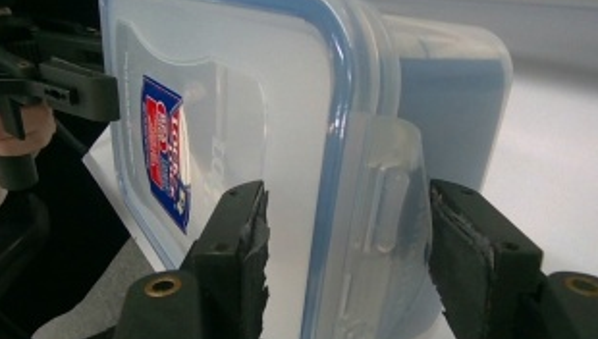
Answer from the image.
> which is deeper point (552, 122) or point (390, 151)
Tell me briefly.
When point (552, 122) and point (390, 151) are compared by camera distance, the farther is point (552, 122).
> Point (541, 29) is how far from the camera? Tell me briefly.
From the lens, point (541, 29) is about 22 cm away.
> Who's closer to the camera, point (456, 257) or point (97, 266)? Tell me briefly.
From the camera's viewpoint, the closer of point (456, 257) and point (97, 266) is point (456, 257).
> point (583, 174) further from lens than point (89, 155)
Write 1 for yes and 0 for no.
0
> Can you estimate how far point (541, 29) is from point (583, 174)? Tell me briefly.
Straight-line distance, point (583, 174) to point (541, 29): 9 cm.
